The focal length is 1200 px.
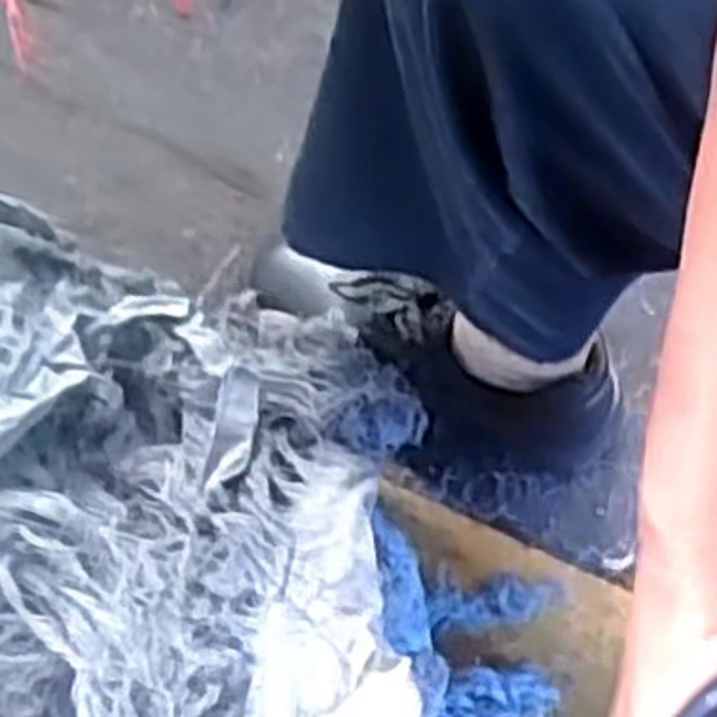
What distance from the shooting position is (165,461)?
0.667 metres

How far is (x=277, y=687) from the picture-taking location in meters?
0.547

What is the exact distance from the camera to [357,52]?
49.9 centimetres

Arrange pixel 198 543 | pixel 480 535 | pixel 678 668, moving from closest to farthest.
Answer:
pixel 678 668, pixel 198 543, pixel 480 535

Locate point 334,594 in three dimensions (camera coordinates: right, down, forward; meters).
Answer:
(-0.012, 0.117, 0.589)

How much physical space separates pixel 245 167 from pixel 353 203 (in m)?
0.299

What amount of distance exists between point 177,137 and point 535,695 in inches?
18.61

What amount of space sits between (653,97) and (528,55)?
0.143 ft

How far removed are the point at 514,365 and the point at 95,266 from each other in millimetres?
267

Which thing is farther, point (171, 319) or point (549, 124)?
point (171, 319)

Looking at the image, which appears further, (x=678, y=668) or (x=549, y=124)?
(x=549, y=124)

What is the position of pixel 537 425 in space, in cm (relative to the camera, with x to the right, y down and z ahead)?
(11.2, 4.2, 74.1)

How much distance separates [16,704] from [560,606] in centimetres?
34.5

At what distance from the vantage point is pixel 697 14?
0.354 m

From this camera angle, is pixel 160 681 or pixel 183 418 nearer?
pixel 160 681

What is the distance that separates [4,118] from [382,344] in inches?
14.26

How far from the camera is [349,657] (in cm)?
56.1

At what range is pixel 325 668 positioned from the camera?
0.555 meters

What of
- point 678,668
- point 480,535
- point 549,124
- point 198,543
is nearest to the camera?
point 678,668

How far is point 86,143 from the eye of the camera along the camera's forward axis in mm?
905

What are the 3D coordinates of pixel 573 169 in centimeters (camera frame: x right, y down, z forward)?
(7.4, -6.5, 41.5)

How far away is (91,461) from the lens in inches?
25.85

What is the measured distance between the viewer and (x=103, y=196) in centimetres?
88.5
